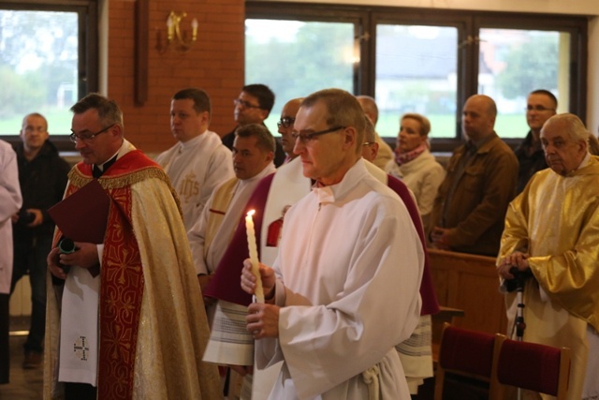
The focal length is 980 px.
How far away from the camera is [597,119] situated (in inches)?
398

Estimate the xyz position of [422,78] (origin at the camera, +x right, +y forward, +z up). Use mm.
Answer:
(1259, 10039, 1245)

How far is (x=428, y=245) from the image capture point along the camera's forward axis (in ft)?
25.0

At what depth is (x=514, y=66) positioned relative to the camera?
10234 mm

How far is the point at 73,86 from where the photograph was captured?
9055 millimetres

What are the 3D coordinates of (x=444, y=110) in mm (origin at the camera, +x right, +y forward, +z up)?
(1492, 10125, 927)

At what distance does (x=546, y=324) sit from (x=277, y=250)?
1942 millimetres

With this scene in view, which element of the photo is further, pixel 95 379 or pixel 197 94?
pixel 197 94

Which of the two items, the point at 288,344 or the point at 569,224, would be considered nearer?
the point at 288,344

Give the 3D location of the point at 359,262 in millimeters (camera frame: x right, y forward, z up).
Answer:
(174, 2832, -181)

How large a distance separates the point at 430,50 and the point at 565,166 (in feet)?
16.0

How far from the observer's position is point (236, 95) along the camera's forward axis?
8.95 meters

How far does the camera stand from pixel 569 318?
5.30 metres

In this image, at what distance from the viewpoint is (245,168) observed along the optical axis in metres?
5.14

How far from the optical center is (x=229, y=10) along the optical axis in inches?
351

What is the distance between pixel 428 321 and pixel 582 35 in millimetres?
7136

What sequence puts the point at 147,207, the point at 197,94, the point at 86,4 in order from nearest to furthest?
the point at 147,207 < the point at 197,94 < the point at 86,4

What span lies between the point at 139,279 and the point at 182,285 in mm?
232

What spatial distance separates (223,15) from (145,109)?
1119 millimetres

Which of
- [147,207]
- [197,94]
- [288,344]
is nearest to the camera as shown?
[288,344]

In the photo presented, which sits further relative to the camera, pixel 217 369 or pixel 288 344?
pixel 217 369

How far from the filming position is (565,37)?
10.3 metres

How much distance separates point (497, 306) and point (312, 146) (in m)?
3.58
